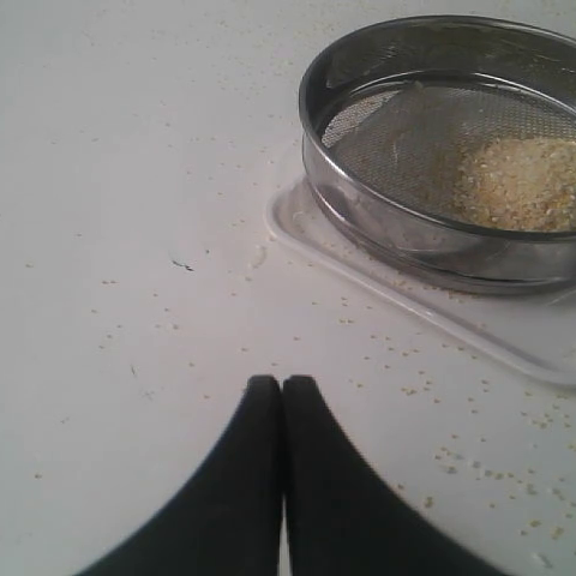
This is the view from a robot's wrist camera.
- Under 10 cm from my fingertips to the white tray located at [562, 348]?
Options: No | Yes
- No
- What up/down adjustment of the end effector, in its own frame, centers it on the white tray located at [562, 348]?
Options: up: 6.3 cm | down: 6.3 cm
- down: 6.3 cm
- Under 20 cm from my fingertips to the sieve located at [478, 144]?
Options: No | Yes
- No
